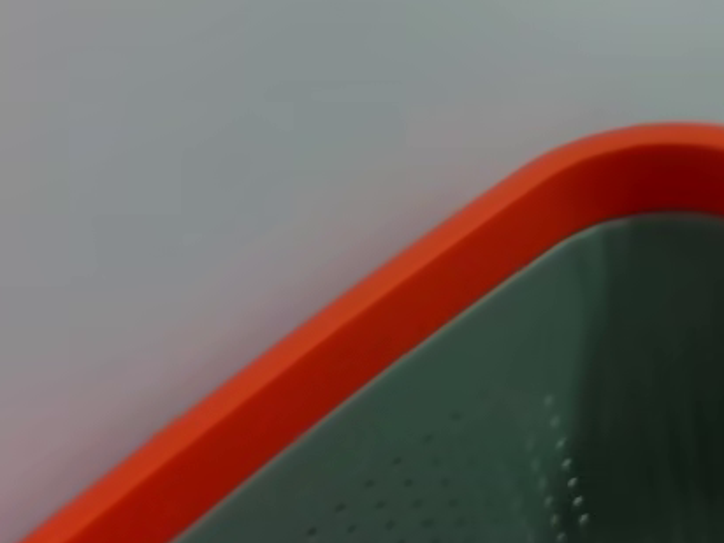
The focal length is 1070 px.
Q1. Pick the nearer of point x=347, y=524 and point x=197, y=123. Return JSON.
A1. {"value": "point x=197, y=123"}

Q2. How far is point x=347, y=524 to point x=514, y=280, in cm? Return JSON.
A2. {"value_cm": 8.0}

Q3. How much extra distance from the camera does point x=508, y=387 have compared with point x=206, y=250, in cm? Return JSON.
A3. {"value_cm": 4.2}

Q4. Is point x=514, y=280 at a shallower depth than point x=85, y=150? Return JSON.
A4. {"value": false}

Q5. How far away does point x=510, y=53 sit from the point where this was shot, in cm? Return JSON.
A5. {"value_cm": 29.4}

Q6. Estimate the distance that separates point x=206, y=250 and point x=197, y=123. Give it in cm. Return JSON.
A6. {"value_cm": 3.2}

